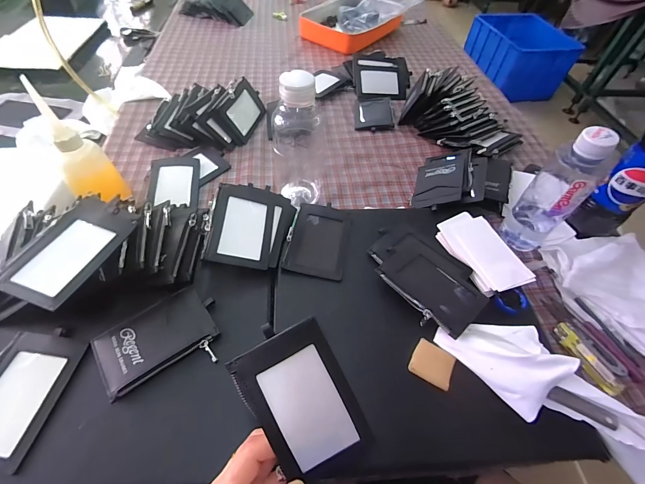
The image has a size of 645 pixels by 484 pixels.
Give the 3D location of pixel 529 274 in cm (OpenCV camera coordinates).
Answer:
(24.2, 3.7, 37.2)

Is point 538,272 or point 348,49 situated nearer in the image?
point 538,272

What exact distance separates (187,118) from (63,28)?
598mm

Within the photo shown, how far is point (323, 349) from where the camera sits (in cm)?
24.6

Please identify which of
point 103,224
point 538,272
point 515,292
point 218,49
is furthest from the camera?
point 218,49

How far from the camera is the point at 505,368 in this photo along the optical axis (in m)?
0.307

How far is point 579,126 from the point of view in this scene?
5.823 ft

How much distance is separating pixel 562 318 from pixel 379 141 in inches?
15.21

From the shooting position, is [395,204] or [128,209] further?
[395,204]

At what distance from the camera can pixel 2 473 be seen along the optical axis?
0.252m

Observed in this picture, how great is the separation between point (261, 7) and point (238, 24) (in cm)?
14.4

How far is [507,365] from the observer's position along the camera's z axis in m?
0.308

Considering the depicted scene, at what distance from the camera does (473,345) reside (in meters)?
0.327

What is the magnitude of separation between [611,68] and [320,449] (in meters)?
2.238

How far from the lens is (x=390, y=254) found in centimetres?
38.6

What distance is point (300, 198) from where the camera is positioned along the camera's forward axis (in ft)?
1.575

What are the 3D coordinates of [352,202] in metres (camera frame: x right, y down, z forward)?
(0.047, -0.063, 0.493)

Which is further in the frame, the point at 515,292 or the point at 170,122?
the point at 170,122

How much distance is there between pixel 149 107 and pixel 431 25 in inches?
31.78

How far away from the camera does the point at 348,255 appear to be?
398 millimetres

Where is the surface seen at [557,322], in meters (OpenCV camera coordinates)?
(0.284, 0.098, 0.387)

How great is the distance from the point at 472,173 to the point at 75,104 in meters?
0.794

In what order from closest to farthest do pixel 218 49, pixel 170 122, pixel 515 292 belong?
pixel 515 292, pixel 170 122, pixel 218 49
